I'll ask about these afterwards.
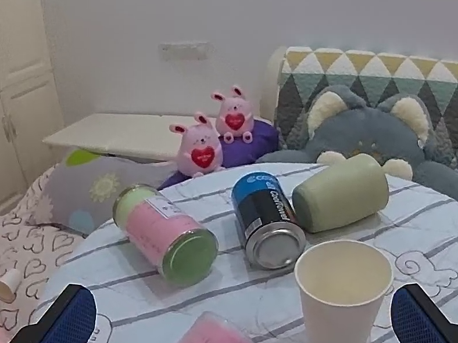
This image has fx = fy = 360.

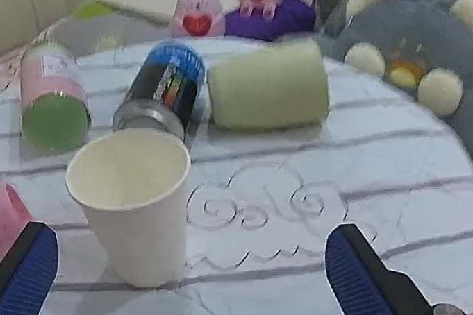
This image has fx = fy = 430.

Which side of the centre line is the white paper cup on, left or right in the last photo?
Left.
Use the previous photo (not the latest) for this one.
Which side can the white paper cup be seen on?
Right.
